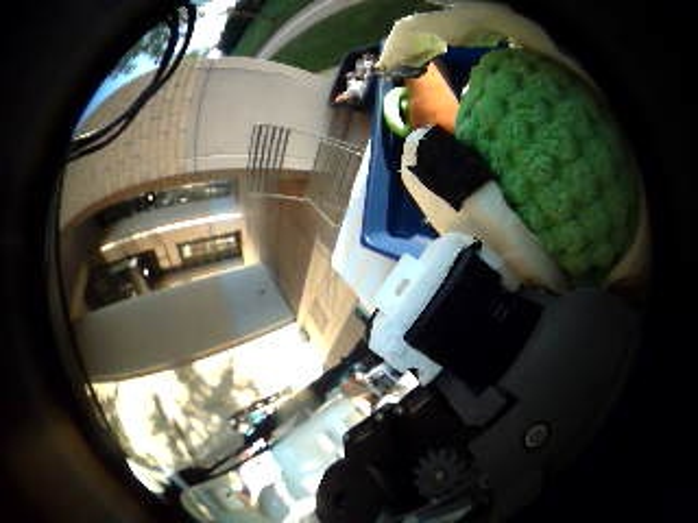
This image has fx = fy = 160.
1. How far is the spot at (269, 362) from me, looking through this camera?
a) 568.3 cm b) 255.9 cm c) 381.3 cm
b)
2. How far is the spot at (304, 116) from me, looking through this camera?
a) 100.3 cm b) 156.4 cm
a)
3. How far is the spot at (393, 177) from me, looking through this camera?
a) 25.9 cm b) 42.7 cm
a)
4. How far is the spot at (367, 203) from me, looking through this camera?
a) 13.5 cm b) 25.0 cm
b)
